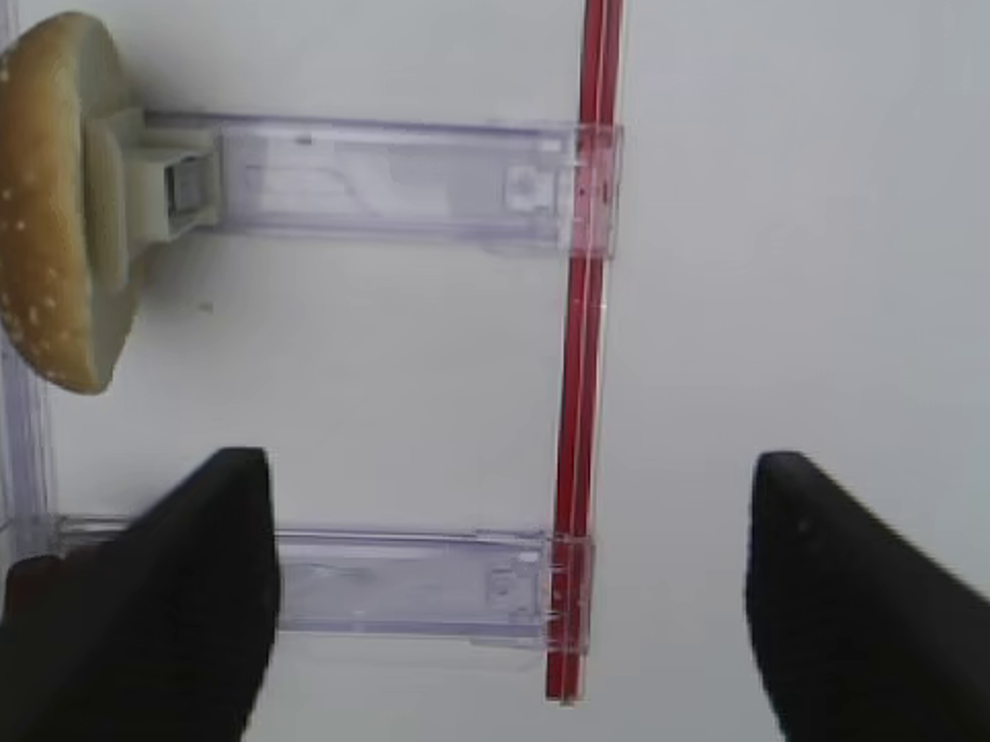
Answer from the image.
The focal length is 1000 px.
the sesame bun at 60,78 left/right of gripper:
left
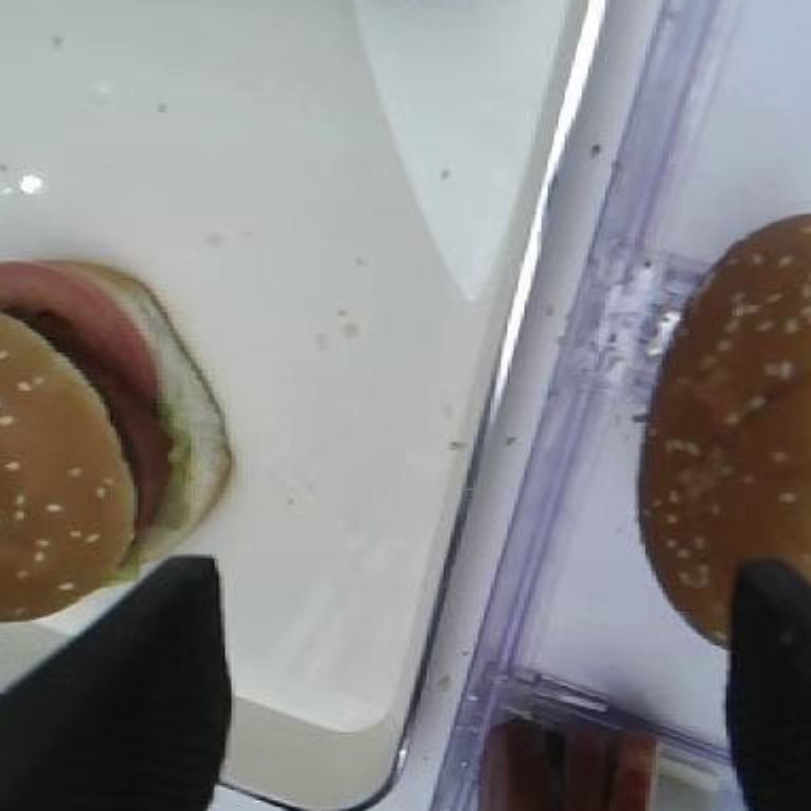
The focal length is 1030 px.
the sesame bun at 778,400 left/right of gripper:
right
